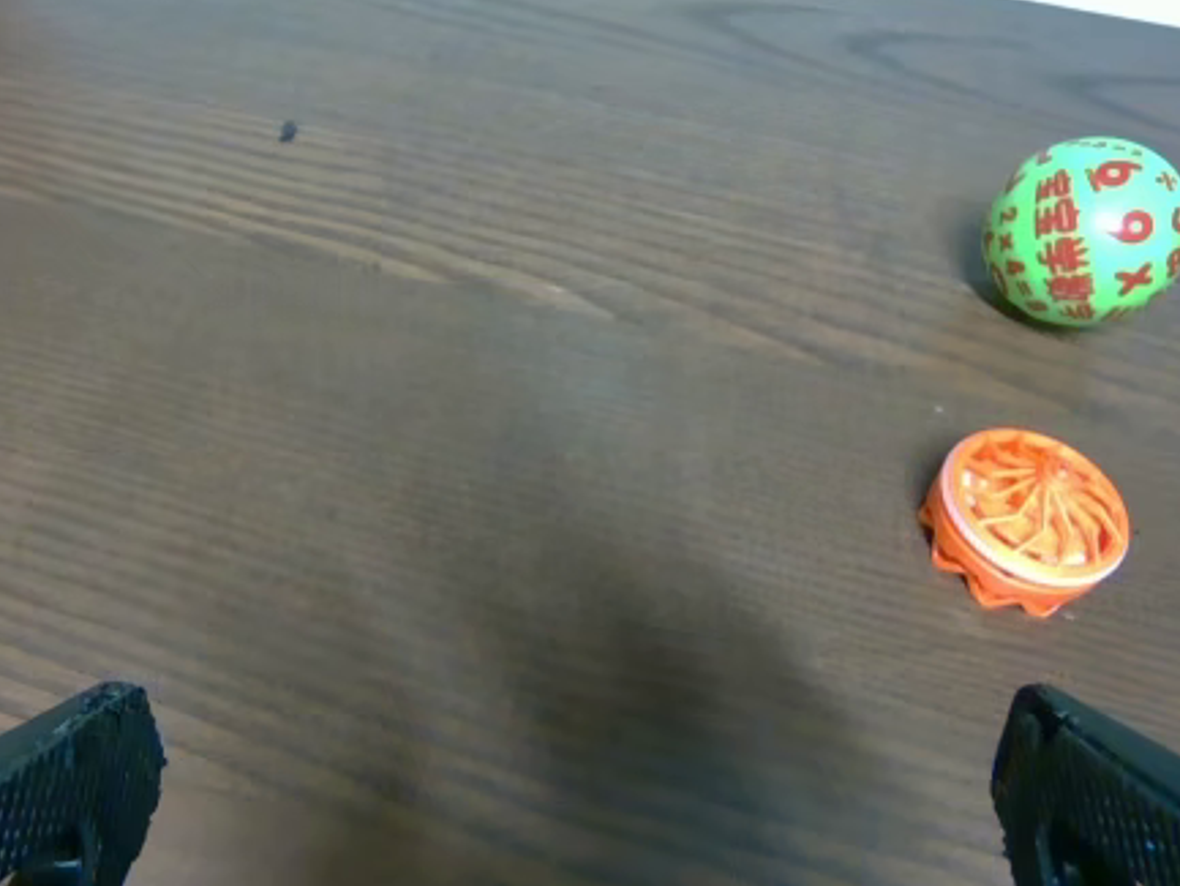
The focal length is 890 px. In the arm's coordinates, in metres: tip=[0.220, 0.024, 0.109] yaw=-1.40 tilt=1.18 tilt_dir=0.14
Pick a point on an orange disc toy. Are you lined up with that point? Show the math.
Orange disc toy: at (1026, 516)
Where the gripper would land if it went straight down: below the image
Offset right in the image: about 0.137 m
Offset up in the image: about 0.104 m
Image right, in the arm's axes = (cos(yaw), sin(yaw)) = (cos(-1.40), sin(-1.40)) = (0.170, -0.985)
Image up, in the arm's axes = (-sin(yaw), cos(yaw)) = (0.985, 0.170)
Move = offset right * image right + offset up * image up = 0.137 * (0.170, -0.985) + 0.104 * (0.985, 0.170) = (0.126, -0.117) m
New position = tip + move = (0.220, 0.024) + (0.126, -0.117) = (0.346, -0.093) m
Distance to move = sqrt(0.126^2 + (-0.117)^2) = 0.172 m
Lined up (within 0.02 m)? 0.172 >= 0.02, so no
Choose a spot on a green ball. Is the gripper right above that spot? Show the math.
Green ball: at (1085, 238)
Where the gripper would land if it went straight down: below the image
Offset right in the image: about 0.180 m
Offset up in the image: about 0.202 m
Image right, in the arm's axes = (cos(yaw), sin(yaw)) = (cos(-1.40), sin(-1.40)) = (0.170, -0.985)
Image up, in the arm's axes = (-sin(yaw), cos(yaw)) = (0.985, 0.170)
Move = offset right * image right + offset up * image up = 0.180 * (0.170, -0.985) + 0.202 * (0.985, 0.170) = (0.230, -0.143) m
New position = tip + move = (0.220, 0.024) + (0.230, -0.143) = (0.450, -0.119) m
Distance to move = sqrt(0.230^2 + (-0.143)^2) = 0.271 m
Lined up (within 0.02 m)? 0.271 >= 0.02, so no
